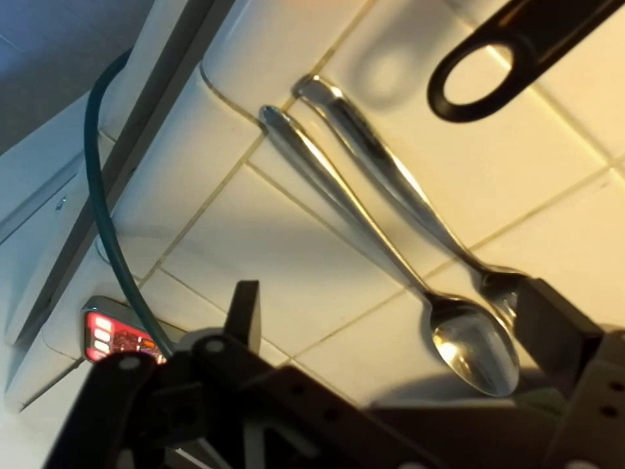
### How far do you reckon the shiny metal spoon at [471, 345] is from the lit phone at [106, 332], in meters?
0.25 m

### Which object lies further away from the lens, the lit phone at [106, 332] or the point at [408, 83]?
The lit phone at [106, 332]

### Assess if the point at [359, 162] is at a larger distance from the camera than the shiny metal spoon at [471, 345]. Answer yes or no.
No

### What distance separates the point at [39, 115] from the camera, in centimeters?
147 cm

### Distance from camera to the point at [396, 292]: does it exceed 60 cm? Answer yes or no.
No

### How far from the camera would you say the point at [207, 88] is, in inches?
8 in

